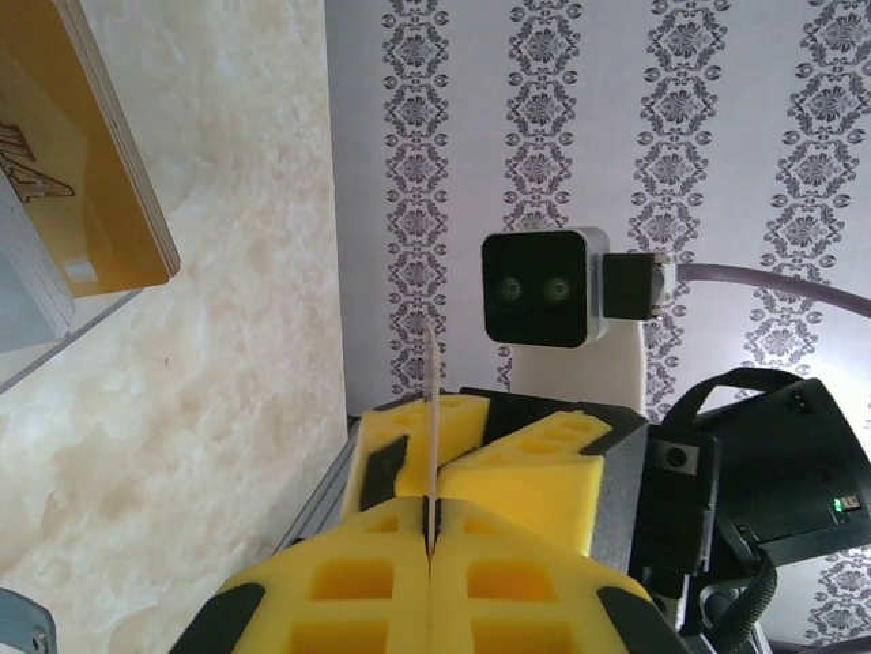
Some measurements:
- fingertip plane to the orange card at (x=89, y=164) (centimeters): 9.2
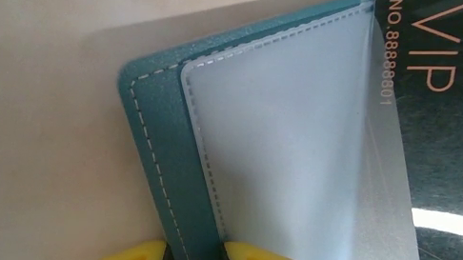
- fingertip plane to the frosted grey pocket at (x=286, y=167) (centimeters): 0.9
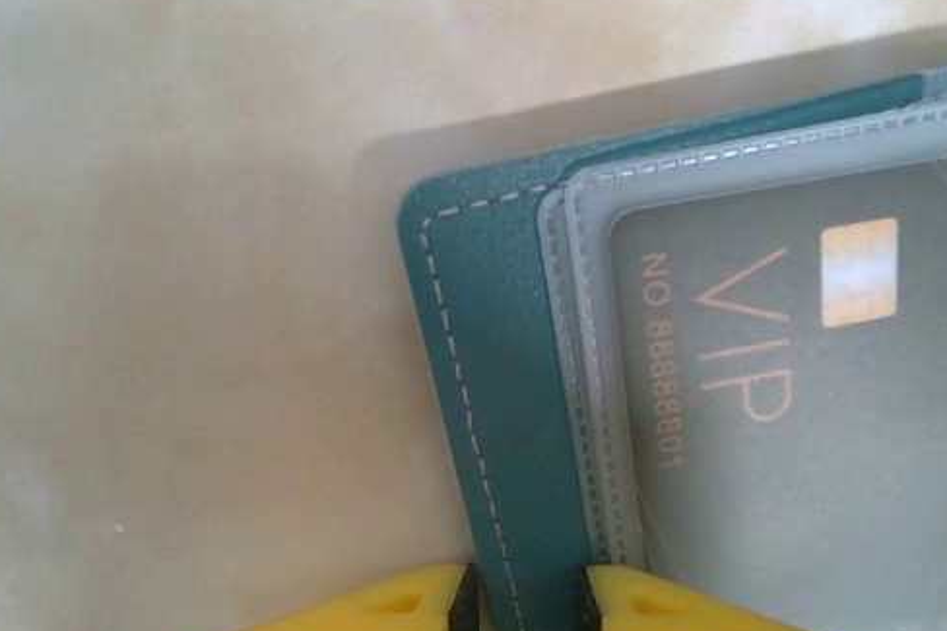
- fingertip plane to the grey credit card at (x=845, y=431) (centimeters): 0.5
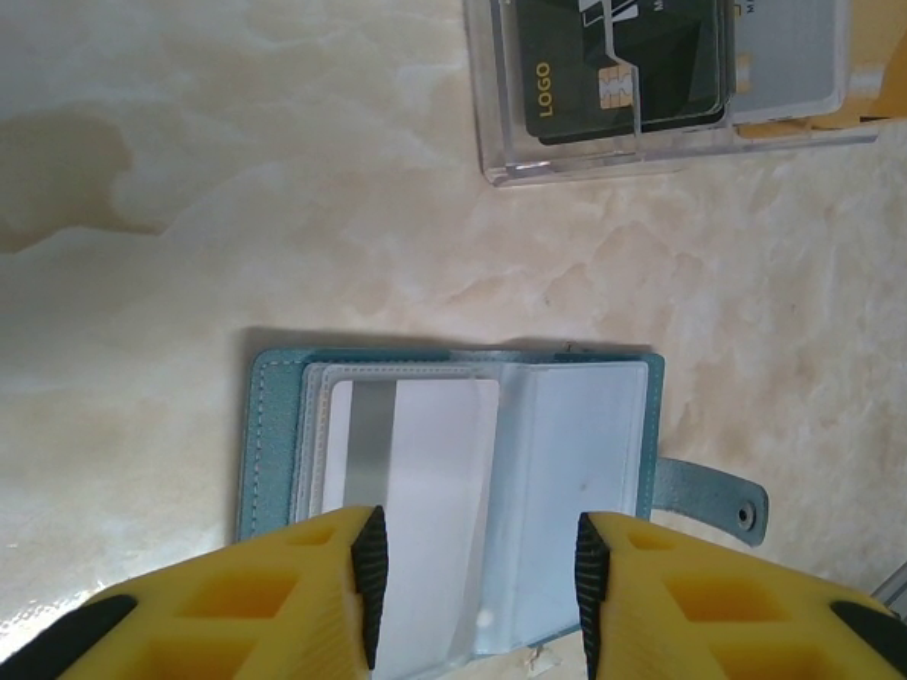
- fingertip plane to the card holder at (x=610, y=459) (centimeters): 10.3
